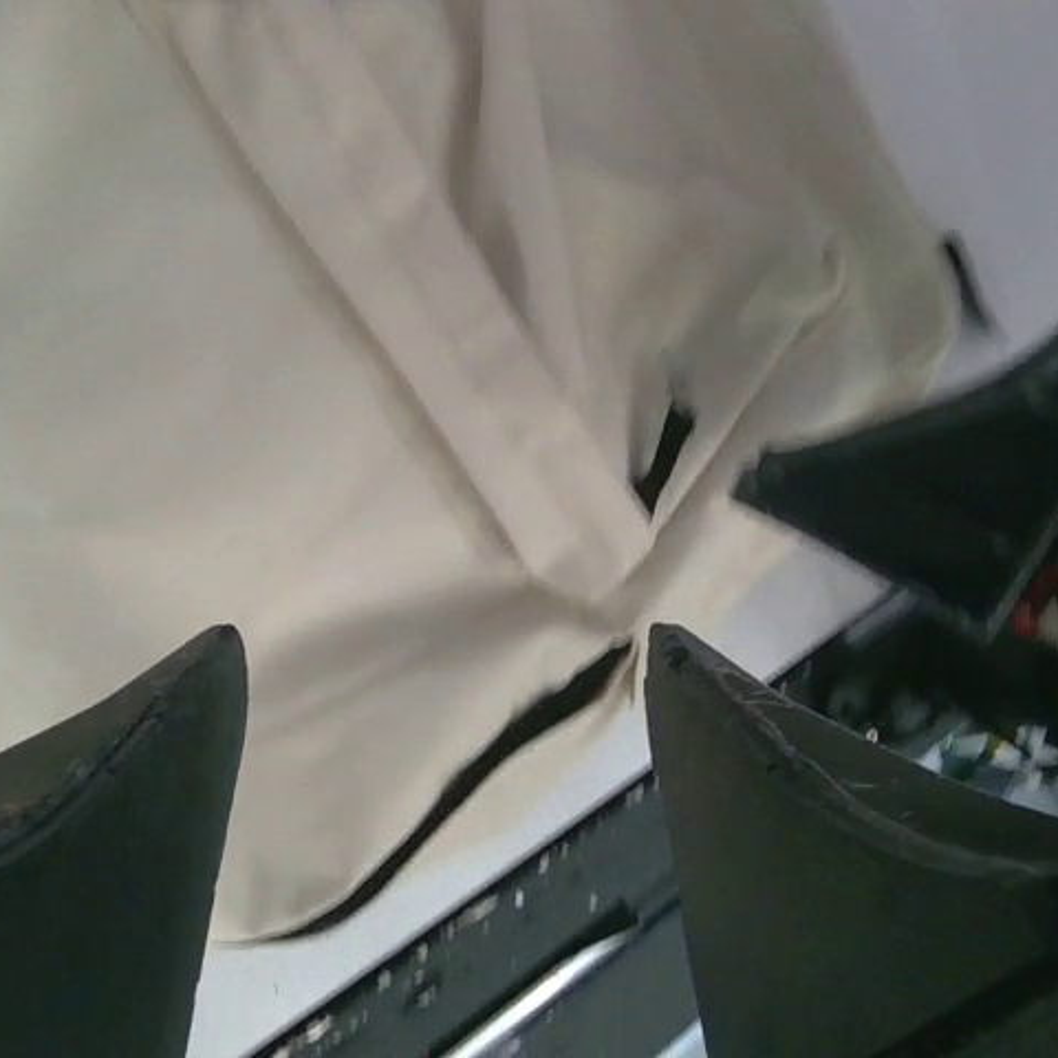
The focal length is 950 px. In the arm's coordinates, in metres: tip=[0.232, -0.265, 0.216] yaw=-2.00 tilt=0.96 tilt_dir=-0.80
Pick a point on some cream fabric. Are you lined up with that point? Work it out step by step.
Cream fabric: at (179, 314)
Where the gripper would land if it went straight down: (214, 586)
Offset right in the picture ≈ -0.010 m
Offset up in the picture ≈ 0.082 m
Picture right, in the arm's axes = (cos(yaw), sin(yaw)) = (cos(-2.00), sin(-2.00)) = (-0.416, -0.909)
Picture up, in the arm's axes = (-sin(yaw), cos(yaw)) = (0.909, -0.416)
Move = offset right · picture right + offset up · picture up = -0.010 · (-0.416, -0.909) + 0.082 · (0.909, -0.416) = (0.079, -0.025) m
Goal = tip + move = (0.232, -0.265) + (0.079, -0.025) = (0.311, -0.290) m
Distance to move = √(0.079² + (-0.025)²) = 0.083 m
Lined up (within 0.02 m)? 0.083 ≥ 0.02, so no
